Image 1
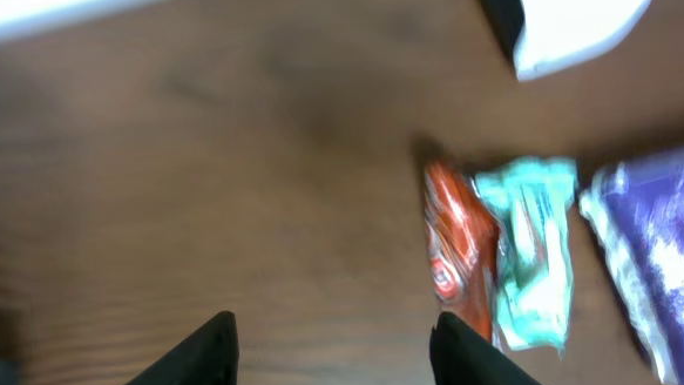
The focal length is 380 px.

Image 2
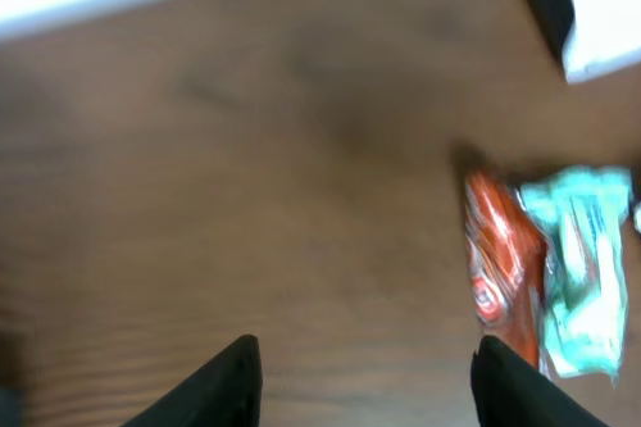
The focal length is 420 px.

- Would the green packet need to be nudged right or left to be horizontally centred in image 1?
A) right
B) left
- B
